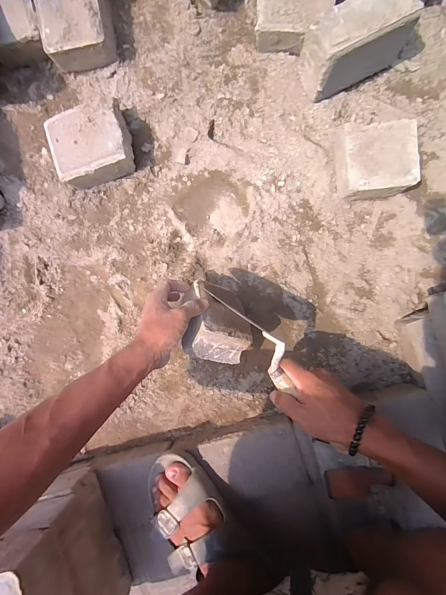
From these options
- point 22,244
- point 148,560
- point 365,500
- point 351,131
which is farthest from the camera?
point 22,244

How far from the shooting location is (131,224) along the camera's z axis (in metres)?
0.550

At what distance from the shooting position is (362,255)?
1.686 feet

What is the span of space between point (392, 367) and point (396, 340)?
1.95 inches

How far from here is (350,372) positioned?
51.6 cm

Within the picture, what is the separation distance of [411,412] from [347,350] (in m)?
0.127

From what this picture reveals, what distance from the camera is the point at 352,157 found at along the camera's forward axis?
0.452 m

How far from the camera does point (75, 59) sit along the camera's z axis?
1.656 feet

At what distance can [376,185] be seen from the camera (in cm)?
44.7

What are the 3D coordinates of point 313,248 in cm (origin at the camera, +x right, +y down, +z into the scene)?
(15.6, -8.5, 52.2)

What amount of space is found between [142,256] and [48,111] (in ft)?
1.043

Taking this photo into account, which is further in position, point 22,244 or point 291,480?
point 22,244

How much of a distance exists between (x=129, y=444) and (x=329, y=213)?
1.796 feet

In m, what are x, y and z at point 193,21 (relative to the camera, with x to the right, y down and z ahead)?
(-0.050, -0.468, 0.508)

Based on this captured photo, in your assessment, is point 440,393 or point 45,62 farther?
point 45,62

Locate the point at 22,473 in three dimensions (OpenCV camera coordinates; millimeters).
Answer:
(-166, 146, 254)

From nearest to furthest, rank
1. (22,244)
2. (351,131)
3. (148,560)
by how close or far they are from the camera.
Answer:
(351,131) < (148,560) < (22,244)

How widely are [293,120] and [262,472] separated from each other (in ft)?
1.888

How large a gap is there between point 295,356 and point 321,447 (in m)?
0.144

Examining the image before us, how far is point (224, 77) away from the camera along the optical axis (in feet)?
1.707

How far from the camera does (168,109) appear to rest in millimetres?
524

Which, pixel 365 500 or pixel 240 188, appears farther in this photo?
pixel 240 188

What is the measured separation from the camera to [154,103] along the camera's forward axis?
526mm
